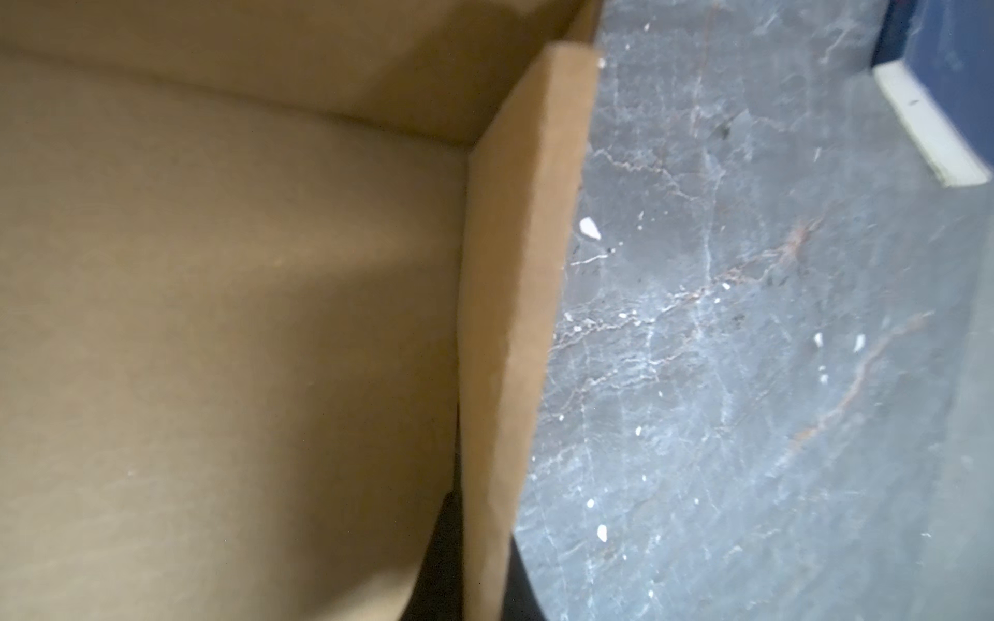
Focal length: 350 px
- Align with the cardboard at (246,255): left or right?
- Left, as far as I can tell.
- If the hand keeps moving straight where it points, how far until the fingertips are level with the cardboard at (246,255)?
- Estimated 10 millimetres.
- Does the robot need to move its hand up or down, as its camera sees things, to point at the cardboard at (246,255)?
- Shift up, then it points at the cardboard at (246,255).
